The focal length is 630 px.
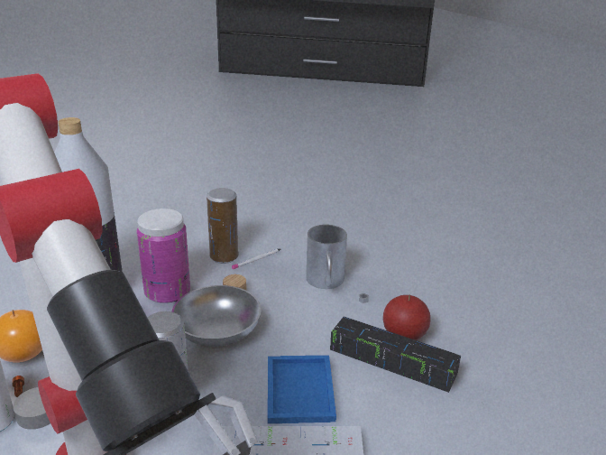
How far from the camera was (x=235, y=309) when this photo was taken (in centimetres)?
103.4

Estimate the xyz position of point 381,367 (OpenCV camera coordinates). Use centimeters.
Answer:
(11.7, 20.9, 93.1)

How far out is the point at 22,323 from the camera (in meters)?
0.90

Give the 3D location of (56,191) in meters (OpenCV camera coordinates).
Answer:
(-0.189, -0.027, 0.491)

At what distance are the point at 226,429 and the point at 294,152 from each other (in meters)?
0.96

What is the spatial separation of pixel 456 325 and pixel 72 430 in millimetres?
605

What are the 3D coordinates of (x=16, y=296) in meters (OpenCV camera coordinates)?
(-0.477, 0.115, 1.072)

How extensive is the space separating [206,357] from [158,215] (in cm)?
24.8

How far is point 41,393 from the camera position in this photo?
0.70m

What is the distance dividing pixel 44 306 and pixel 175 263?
0.40 metres

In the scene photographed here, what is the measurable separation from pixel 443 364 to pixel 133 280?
1.831 feet

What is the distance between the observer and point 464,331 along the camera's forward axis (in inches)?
39.88

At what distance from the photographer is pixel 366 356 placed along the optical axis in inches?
36.85

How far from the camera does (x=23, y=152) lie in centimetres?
52.2

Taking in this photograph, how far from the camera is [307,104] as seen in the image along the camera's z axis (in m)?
2.00

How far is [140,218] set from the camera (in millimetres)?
1022

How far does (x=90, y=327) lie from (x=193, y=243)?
78.4 cm

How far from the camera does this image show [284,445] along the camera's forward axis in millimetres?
788
